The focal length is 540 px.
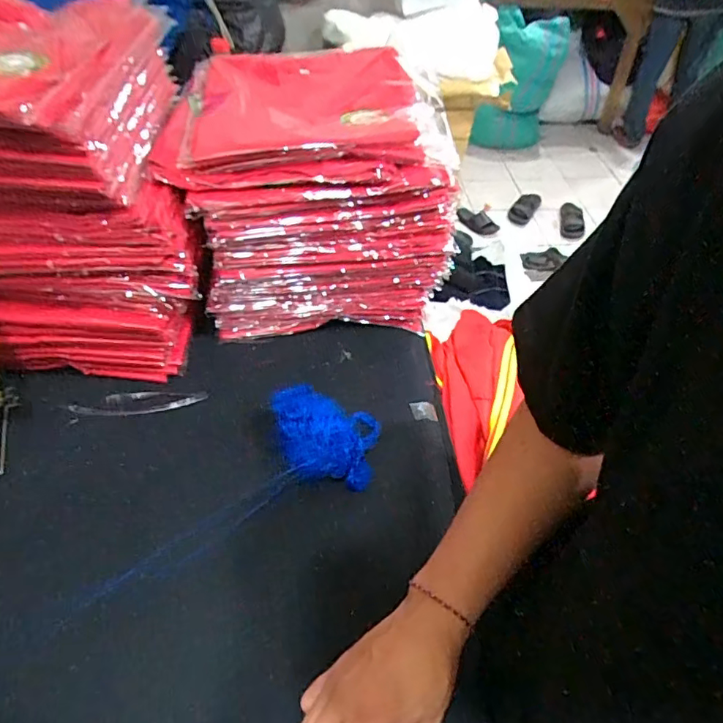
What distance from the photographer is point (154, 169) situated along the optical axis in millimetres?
583

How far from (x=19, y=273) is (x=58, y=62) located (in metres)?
0.217

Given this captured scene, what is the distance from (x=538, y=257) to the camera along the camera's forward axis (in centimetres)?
230.3

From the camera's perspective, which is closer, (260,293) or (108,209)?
(108,209)

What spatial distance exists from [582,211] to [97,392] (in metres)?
2.441

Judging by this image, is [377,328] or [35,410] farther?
[377,328]

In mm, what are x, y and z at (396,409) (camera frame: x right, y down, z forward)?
(43, 58, 651)

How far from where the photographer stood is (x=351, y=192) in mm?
588

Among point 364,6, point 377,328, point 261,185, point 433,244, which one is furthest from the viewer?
point 364,6

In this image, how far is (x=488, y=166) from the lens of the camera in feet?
8.901

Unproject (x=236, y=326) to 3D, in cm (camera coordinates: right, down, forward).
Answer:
(-16.4, -4.7, 70.3)

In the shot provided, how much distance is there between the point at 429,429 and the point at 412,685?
0.313 metres

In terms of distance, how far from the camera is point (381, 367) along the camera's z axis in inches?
27.22

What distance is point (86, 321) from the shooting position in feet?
2.010

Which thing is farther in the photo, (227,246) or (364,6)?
(364,6)

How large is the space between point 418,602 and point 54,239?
49.9cm

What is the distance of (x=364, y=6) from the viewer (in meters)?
1.284

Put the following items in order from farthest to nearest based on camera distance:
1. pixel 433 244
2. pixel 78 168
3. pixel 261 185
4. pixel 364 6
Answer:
pixel 364 6, pixel 433 244, pixel 261 185, pixel 78 168

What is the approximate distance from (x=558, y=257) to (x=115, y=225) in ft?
6.919

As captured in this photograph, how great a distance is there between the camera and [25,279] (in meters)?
0.585

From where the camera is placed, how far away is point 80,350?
2.084 ft

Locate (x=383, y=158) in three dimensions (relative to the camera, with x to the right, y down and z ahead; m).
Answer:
(0.023, -0.217, 0.574)

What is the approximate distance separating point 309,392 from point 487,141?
249.1cm
